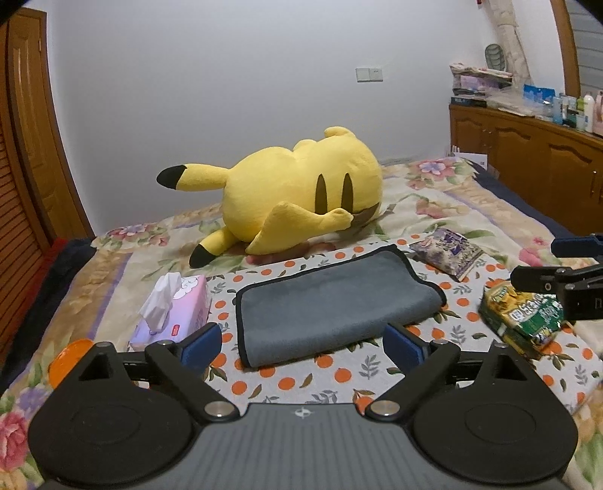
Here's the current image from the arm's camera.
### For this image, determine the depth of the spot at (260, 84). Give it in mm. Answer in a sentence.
The spot at (260, 84) lies at roughly 1336 mm from the camera.

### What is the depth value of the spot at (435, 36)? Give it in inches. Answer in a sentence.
From the viewpoint of this photo, the spot at (435, 36) is 49.6 in away.

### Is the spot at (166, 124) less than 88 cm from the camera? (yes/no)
no

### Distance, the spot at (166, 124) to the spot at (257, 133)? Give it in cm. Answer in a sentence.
The direct distance between the spot at (166, 124) and the spot at (257, 133) works out to 55.0 cm.

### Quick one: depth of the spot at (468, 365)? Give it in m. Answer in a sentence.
The estimated depth of the spot at (468, 365) from the camera is 0.085 m.

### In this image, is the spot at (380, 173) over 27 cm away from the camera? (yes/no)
yes

